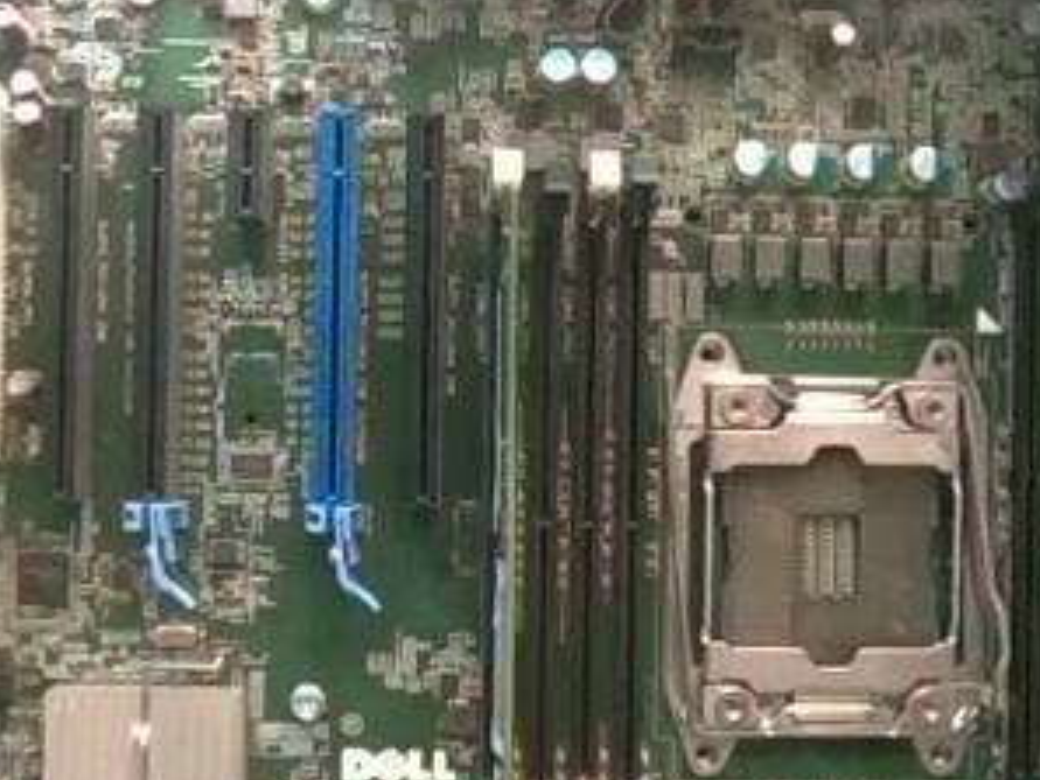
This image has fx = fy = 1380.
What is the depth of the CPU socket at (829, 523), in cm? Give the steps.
Physical size ≈ 8.5 cm
Opposite edges: (829, 379), (829, 739)
Apparent size = 739 - 379 = 360 px
Distance from the camera = focal length × physical size / apparent size = 1380 × 8.5 / 360 = 32.6 cm
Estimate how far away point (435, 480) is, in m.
0.321
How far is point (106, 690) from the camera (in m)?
0.316
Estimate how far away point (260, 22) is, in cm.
32.7
